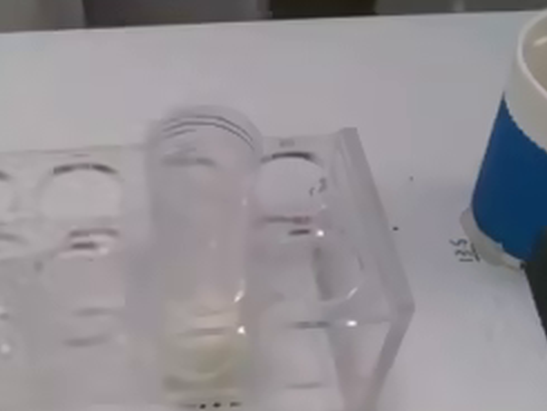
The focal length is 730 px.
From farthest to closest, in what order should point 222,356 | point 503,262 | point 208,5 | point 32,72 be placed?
point 208,5 → point 32,72 → point 503,262 → point 222,356

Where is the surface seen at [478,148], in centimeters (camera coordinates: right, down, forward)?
(10.0, -2.7, 37.7)

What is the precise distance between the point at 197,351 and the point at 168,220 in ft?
0.155

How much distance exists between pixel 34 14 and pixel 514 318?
2.498 feet

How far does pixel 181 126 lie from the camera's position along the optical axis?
0.200 meters

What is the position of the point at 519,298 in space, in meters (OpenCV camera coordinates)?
(0.103, 0.040, 0.316)

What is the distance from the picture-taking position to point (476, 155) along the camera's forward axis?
1.224ft

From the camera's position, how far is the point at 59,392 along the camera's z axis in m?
0.249

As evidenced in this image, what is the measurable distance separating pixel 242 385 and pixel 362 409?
0.146ft

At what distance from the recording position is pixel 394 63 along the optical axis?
412 mm

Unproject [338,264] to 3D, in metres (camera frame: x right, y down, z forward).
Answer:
(0.022, 0.021, 0.251)

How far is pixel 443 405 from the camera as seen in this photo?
277 mm

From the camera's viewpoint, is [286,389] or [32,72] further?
[32,72]

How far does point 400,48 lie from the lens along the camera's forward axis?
422 millimetres

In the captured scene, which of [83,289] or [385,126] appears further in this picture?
[385,126]

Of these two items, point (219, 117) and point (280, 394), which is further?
point (280, 394)

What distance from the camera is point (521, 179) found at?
0.292 meters

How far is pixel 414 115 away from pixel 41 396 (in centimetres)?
23.6

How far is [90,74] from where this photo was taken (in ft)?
1.243

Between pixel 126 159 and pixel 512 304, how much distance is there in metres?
0.172

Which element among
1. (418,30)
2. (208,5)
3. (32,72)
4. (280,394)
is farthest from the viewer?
(208,5)

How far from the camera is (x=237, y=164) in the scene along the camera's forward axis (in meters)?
0.203
